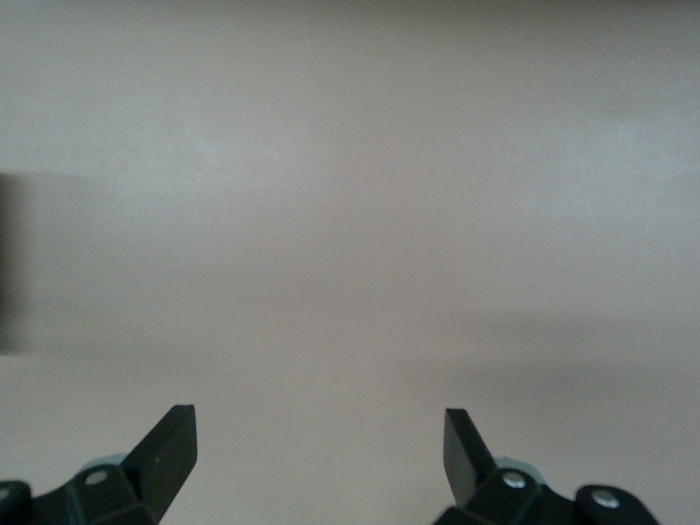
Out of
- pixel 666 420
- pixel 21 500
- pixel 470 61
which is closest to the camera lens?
pixel 21 500

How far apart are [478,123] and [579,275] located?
9.34 inches

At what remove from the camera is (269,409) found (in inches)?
22.94

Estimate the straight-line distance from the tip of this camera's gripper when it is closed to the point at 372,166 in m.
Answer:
0.426

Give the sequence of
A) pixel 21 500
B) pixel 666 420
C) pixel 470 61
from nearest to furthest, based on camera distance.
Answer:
pixel 21 500, pixel 470 61, pixel 666 420

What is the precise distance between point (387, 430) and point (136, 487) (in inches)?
20.02

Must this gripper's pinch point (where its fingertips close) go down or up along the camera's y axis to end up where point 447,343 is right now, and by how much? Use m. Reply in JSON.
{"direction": "down", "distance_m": 0.047}

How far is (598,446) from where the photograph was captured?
0.572 m

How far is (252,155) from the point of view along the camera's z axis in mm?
549

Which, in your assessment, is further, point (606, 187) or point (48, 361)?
point (48, 361)

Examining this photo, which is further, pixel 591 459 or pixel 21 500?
pixel 591 459

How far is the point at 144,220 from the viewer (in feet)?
1.845

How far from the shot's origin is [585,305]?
0.554 meters

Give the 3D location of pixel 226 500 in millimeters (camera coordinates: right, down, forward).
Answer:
(-179, 337, 598)

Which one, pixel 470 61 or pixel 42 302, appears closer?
pixel 470 61

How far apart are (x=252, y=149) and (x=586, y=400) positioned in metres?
0.557

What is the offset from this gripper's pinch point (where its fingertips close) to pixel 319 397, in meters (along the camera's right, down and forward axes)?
(-0.034, 0.123, 0.415)

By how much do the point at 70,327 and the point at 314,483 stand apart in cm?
40.3

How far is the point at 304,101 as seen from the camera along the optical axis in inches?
21.25

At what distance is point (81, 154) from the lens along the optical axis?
556 mm

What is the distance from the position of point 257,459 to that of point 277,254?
0.955ft

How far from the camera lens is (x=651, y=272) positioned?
0.547 meters

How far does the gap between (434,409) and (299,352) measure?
200 mm

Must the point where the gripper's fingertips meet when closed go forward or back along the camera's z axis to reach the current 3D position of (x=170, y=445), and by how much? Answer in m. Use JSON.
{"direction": "back", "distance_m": 0.036}

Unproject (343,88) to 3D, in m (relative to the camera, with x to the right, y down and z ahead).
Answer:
(-0.011, -0.224, 0.536)

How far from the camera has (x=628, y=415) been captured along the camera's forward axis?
0.566 m

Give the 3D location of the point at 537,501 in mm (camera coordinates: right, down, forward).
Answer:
(43, 55, 98)
